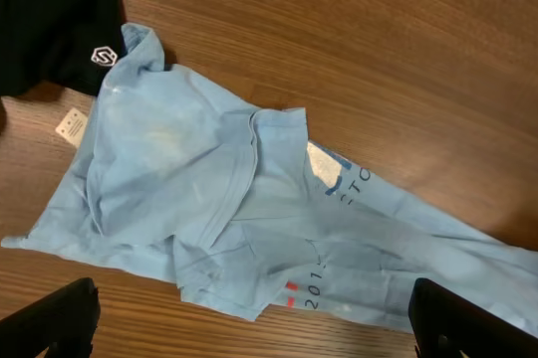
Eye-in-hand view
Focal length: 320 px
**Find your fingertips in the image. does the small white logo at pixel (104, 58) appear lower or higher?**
higher

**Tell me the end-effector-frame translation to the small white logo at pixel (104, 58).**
12.2 centimetres left / 4.7 centimetres up / 20.2 centimetres forward

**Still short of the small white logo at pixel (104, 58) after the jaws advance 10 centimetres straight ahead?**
yes

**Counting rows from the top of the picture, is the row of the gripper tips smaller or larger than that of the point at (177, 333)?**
smaller

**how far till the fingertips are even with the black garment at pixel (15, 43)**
17.3 centimetres

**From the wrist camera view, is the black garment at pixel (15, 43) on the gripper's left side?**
yes

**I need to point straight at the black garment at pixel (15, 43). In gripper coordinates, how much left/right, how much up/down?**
17.0 centimetres left / 6.0 centimetres up

